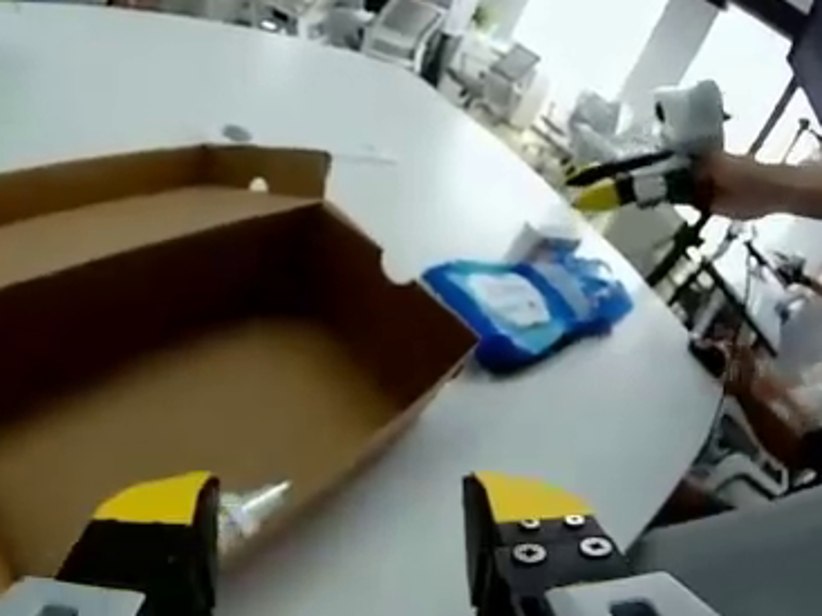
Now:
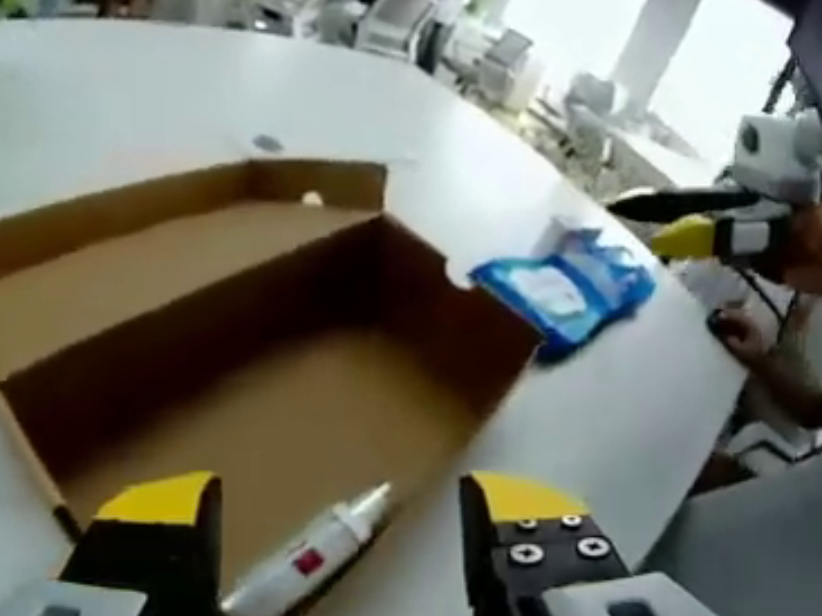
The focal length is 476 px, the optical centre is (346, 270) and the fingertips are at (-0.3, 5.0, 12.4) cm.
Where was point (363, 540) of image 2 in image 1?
[251, 537]
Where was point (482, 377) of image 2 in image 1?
[409, 377]
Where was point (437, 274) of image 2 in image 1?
[372, 266]
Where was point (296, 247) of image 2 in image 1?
[218, 225]
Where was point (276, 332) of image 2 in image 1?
[203, 315]
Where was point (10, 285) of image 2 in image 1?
out of view
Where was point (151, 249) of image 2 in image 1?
[85, 222]
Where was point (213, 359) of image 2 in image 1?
[134, 336]
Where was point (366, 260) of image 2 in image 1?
[303, 249]
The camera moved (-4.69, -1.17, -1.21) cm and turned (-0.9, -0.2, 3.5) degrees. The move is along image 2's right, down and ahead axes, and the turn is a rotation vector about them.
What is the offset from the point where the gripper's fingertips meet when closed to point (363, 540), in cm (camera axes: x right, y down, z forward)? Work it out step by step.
Match in image 1: (251, 537)
Lens distortion: too large to triangulate
Depth ≈ 22.2 cm
Right of the camera ≈ 0.9 cm
Down from the camera ≈ 14.3 cm
Offset = (right, down, depth) − fingertips = (0.9, 14.3, 22.2) − (-0.3, 5.0, 12.4) = (1.2, 9.3, 9.8) cm
Would closing now pinch that exact spot? no
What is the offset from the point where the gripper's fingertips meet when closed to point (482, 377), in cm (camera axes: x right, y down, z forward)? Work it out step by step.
Match in image 1: (409, 377)
Lens distortion: too large to triangulate
Depth ≈ 34.2 cm
Right of the camera ≈ 10.3 cm
Down from the camera ≈ 8.1 cm
Offset = (right, down, depth) − fingertips = (10.3, 8.1, 34.2) − (-0.3, 5.0, 12.4) = (10.6, 3.1, 21.8) cm
Would closing now pinch that exact spot? no
